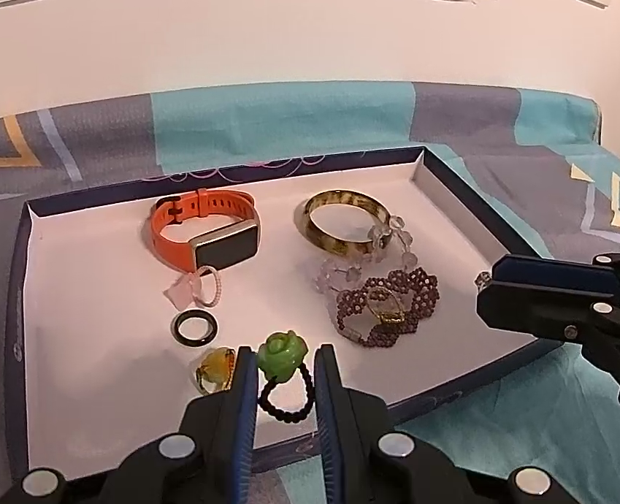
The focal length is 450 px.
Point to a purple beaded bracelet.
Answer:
[387, 304]

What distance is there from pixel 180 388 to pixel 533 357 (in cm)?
19.0

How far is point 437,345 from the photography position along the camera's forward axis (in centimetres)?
23.7

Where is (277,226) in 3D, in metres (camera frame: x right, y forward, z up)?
(-0.021, 0.293, 0.017)

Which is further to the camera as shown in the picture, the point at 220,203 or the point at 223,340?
the point at 220,203

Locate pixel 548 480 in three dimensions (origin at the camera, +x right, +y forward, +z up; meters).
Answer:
(0.044, 0.067, -0.042)

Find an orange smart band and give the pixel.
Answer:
[204,231]

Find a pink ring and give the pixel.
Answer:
(198,287)

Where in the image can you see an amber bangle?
(345, 216)

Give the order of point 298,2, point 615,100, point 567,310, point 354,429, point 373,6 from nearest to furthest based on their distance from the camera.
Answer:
point 354,429 → point 567,310 → point 298,2 → point 373,6 → point 615,100

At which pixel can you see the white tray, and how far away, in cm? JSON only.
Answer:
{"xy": [20, 323], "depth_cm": 18.2}

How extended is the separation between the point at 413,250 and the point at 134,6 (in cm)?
27.4

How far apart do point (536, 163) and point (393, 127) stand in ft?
0.52

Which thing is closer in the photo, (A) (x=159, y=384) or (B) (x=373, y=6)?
(A) (x=159, y=384)

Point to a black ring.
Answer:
(193, 327)

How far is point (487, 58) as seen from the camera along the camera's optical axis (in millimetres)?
453

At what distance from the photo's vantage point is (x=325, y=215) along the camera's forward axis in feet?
1.01

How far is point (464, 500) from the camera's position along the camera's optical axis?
0.211ft

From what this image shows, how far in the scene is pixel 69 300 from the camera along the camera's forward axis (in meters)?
0.22

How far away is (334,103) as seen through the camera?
15.59 inches

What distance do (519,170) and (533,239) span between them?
0.11m

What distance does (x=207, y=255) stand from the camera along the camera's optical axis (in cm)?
24.3

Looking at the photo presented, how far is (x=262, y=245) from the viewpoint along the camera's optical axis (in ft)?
0.91
